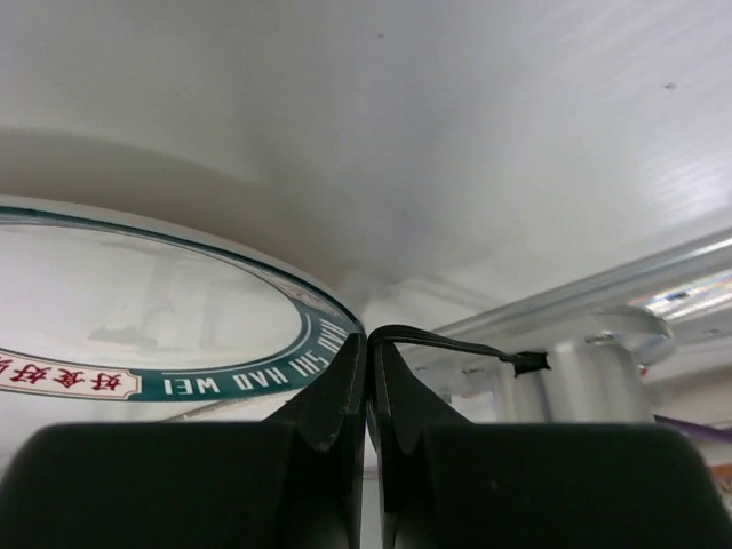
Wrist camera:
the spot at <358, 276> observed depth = 0.156 meters.
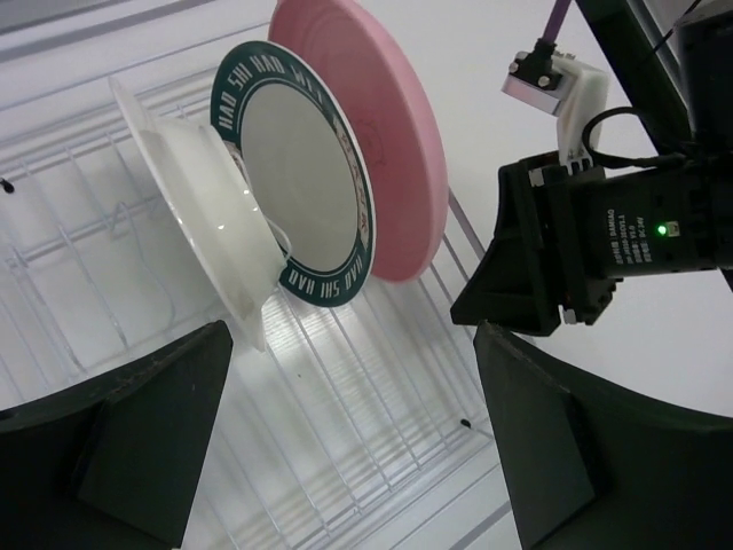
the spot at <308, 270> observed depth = 0.323 meters.
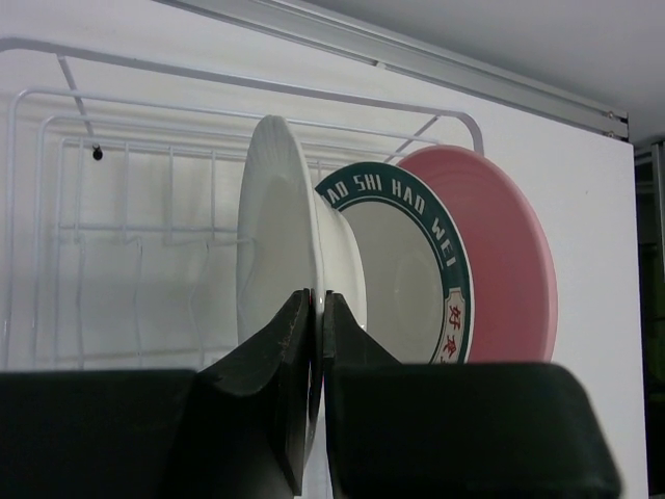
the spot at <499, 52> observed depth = 0.486 meters.
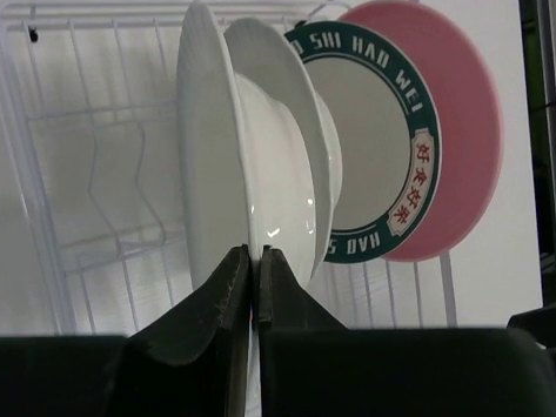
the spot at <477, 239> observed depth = 0.603 meters.
